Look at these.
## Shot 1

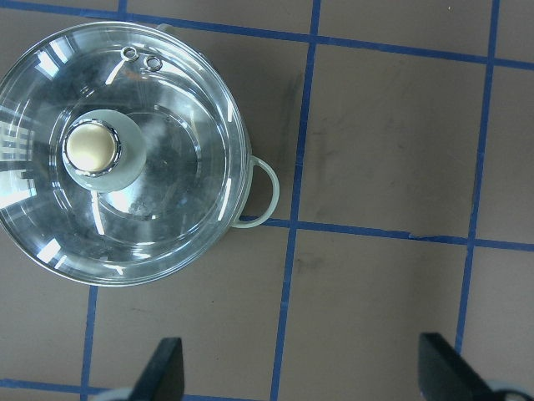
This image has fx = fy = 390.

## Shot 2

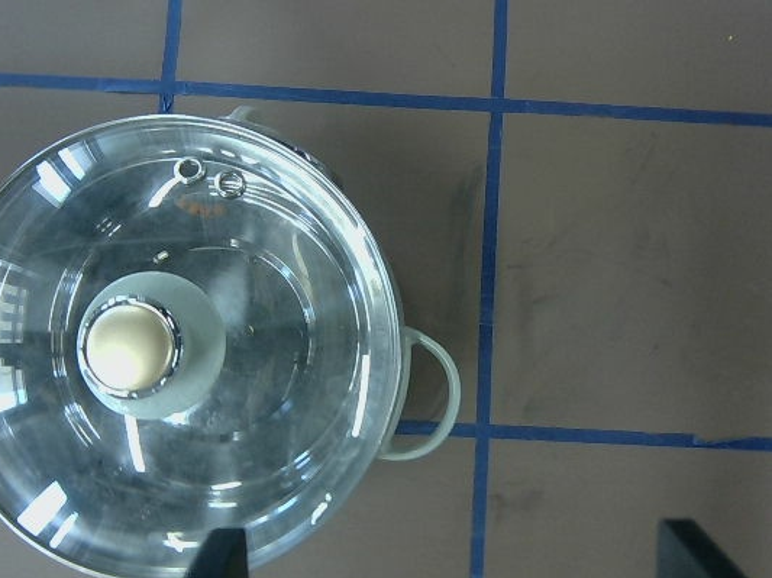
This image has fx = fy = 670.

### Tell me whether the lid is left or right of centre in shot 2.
Left.

